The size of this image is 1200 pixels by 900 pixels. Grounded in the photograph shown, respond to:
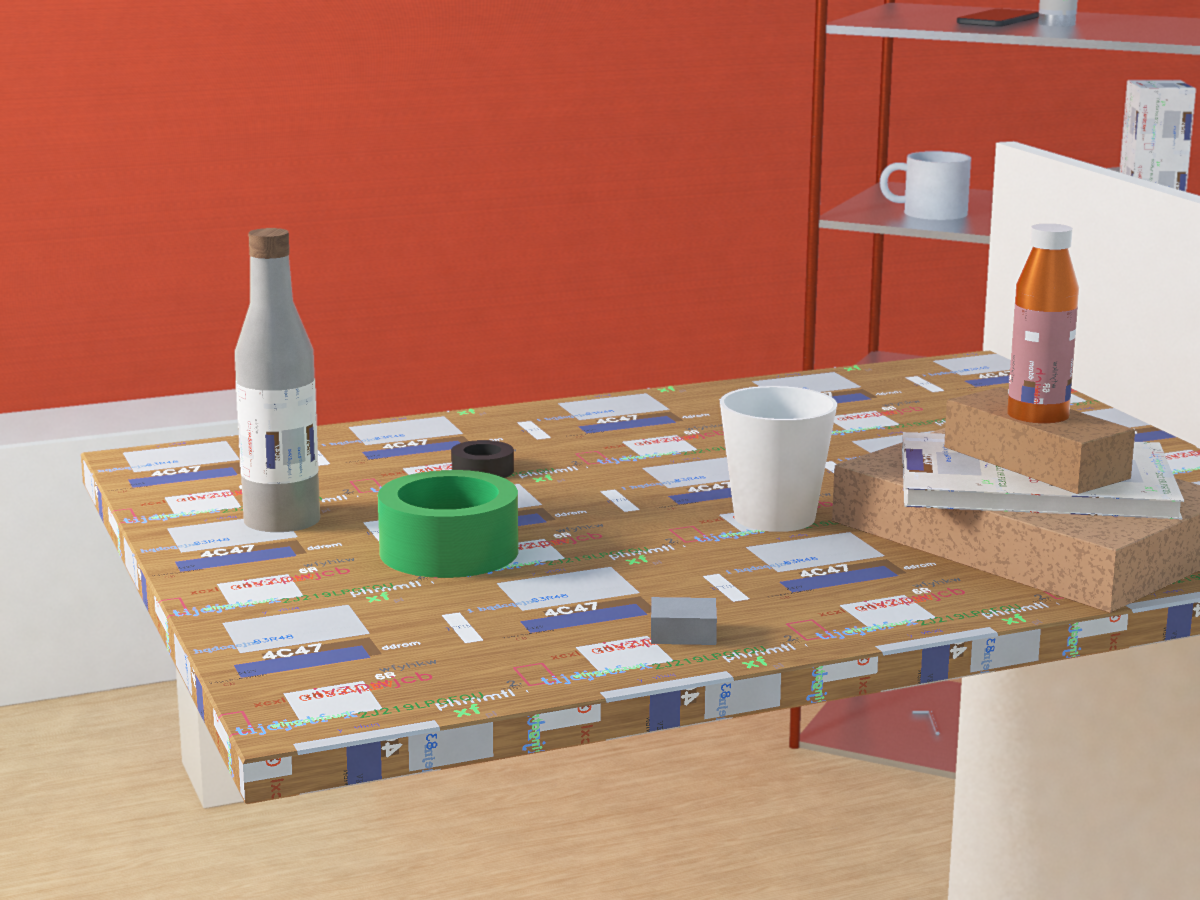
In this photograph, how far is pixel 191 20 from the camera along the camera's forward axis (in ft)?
11.994

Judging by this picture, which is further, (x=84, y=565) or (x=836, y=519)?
(x=84, y=565)

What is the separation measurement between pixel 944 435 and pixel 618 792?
1488 millimetres

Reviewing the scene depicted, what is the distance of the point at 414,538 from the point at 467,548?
0.039 meters

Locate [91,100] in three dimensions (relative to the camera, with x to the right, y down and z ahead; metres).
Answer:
(-0.893, -0.614, 3.637)

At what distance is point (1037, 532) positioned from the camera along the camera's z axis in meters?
1.494

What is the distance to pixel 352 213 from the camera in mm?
3862

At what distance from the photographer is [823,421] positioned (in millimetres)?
1589

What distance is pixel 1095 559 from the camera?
1462mm

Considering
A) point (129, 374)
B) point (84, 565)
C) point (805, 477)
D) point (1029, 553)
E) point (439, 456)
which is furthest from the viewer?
point (129, 374)

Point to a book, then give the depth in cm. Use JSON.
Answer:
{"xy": [1017, 492], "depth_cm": 151.8}

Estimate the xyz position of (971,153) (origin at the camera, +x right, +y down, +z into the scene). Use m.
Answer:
(0.768, -0.613, 4.282)

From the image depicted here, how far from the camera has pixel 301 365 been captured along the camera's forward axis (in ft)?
5.183

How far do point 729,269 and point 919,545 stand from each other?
2.627 m

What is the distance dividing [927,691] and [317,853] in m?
1.048

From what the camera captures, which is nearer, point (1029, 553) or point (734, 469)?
point (1029, 553)

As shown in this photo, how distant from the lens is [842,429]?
73.49 inches

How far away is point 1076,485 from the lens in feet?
4.963
